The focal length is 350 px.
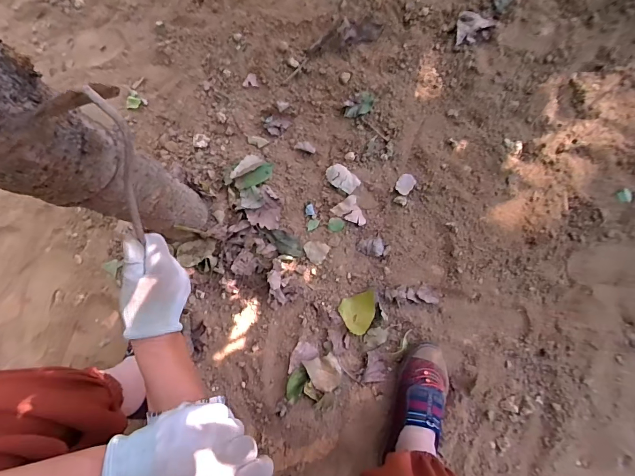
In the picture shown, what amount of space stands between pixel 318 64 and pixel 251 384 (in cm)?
66.9

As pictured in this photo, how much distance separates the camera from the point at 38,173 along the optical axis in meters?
0.294

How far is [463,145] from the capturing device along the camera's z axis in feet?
2.424

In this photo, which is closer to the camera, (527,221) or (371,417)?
(371,417)

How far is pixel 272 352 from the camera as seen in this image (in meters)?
0.660

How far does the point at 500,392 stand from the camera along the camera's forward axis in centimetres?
61.4

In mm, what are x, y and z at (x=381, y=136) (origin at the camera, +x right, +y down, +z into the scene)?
(136, -215, 743)

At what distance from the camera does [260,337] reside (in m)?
0.666

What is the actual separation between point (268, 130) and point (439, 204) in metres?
0.386

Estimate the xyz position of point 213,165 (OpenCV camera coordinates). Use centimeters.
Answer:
(-21.6, -15.0, 72.8)

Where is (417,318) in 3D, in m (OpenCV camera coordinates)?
(0.187, 0.152, 0.661)

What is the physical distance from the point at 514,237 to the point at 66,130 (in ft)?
2.424

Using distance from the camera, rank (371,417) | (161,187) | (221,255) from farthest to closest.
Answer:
(221,255), (371,417), (161,187)

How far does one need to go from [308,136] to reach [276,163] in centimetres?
9.3

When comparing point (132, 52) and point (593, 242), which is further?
point (132, 52)

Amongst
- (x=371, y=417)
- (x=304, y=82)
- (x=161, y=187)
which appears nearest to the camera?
(x=161, y=187)

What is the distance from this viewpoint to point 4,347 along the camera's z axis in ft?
2.283

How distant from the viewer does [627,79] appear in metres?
0.758

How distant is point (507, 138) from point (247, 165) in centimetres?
53.8

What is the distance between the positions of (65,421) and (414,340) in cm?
52.6

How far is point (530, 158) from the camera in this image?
28.75 inches

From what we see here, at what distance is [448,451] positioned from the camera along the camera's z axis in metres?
0.582

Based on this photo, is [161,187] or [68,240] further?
[68,240]
